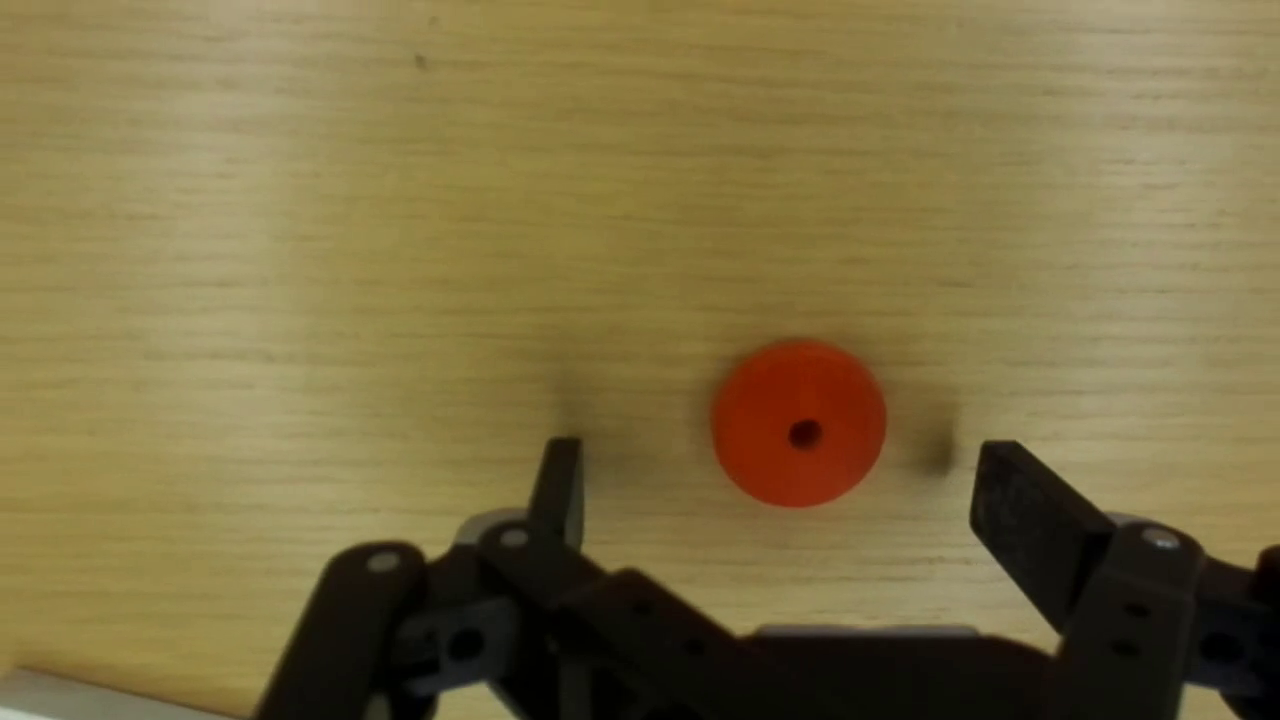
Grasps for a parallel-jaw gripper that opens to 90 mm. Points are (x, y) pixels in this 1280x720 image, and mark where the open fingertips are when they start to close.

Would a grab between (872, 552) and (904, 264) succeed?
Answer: No

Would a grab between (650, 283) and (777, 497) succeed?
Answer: No

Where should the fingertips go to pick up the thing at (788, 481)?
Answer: [[677, 482], [916, 347]]

